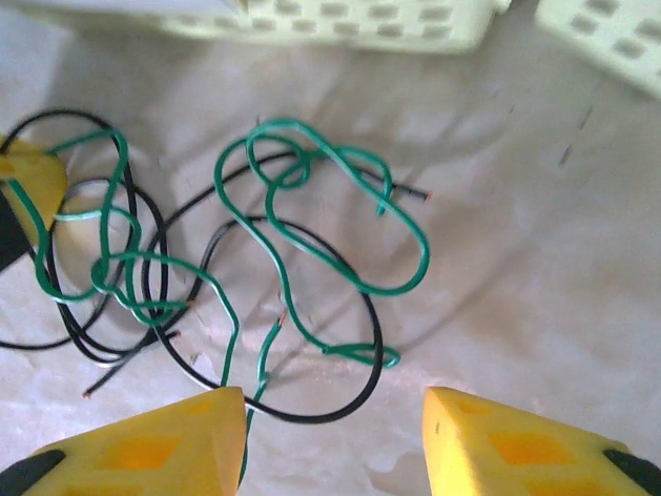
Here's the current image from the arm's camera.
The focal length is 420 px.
The tabletop near (541, 257) appears at a camera distance of 15.1 cm.
From the viewpoint, the point at (183, 286) is farther than the yellow basket near (342, 21) by approximately 5.9 cm.
The point at (363, 387) sits 17.5 cm from the camera.
From the lens, the point at (436, 474) is about 8.2 cm away.
